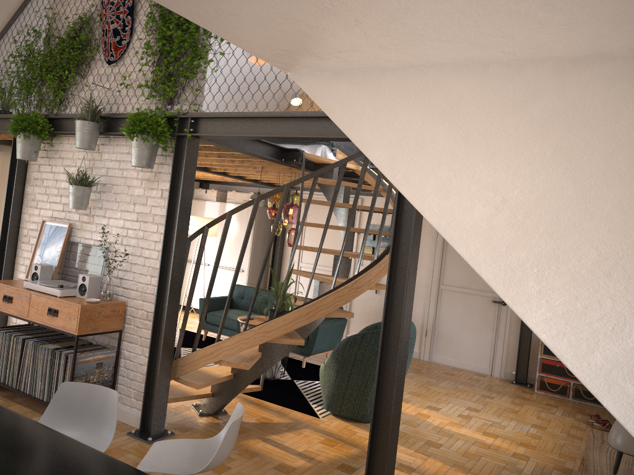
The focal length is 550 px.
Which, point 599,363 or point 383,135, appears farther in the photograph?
point 383,135

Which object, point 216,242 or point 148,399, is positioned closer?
point 148,399

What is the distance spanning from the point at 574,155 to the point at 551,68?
207mm

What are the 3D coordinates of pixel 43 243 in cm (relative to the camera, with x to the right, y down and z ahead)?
(-254, 28, 509)

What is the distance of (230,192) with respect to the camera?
9509mm

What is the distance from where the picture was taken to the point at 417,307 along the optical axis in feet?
26.9

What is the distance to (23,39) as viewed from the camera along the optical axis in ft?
19.7

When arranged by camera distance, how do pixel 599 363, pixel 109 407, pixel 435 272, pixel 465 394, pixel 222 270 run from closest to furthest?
pixel 599 363
pixel 109 407
pixel 465 394
pixel 435 272
pixel 222 270

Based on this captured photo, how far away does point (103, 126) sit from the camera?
4.84 meters

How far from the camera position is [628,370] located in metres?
1.12

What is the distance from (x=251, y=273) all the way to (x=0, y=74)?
4761 mm

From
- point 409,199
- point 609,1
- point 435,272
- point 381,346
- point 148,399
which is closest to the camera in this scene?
point 609,1

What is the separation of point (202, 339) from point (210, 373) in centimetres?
323

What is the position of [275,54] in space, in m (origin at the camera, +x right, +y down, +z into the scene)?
(-0.11, -0.42, 1.44)

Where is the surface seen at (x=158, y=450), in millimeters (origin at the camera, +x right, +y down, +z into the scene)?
(-749, 1116, 2588)

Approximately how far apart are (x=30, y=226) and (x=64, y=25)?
194cm

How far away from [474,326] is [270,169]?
12.1ft

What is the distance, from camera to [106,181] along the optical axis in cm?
482

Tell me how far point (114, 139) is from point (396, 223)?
2786 mm

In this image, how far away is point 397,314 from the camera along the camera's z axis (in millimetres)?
3320

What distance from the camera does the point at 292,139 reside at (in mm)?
3850

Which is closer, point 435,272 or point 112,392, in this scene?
point 112,392

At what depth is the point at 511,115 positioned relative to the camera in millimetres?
1281
